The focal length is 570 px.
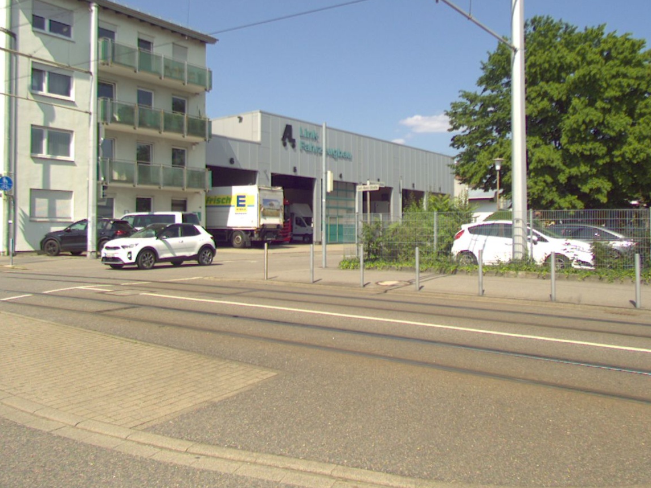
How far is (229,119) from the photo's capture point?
124 feet

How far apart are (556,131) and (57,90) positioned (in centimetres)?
2501

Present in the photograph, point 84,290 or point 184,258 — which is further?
point 184,258

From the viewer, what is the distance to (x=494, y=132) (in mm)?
31627

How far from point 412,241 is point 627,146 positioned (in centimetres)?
1429

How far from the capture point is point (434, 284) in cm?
1327

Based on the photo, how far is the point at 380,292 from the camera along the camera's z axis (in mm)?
12485

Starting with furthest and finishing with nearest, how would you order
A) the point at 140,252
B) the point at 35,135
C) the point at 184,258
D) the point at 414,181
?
the point at 414,181
the point at 35,135
the point at 184,258
the point at 140,252

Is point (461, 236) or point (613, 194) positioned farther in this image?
point (613, 194)

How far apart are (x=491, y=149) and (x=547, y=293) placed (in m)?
18.4

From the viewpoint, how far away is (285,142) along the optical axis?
38.2 m

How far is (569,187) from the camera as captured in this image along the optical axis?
1159 inches

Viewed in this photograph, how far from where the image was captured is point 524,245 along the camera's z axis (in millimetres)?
13946

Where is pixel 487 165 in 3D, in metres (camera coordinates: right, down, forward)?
(8.10, -3.81, 28.33)

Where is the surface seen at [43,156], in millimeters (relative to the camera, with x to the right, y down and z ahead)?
(-12715, -3833, 25204)

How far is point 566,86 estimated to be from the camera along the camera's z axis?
88.6 feet

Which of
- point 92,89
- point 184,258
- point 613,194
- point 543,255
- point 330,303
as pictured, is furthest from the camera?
point 613,194

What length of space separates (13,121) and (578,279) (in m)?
22.6

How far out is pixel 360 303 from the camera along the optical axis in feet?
34.3

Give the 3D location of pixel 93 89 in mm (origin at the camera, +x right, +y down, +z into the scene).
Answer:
(-11243, -7237, 26914)

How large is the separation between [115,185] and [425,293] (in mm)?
19185

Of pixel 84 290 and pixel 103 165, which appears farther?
pixel 103 165

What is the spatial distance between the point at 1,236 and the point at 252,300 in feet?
58.8
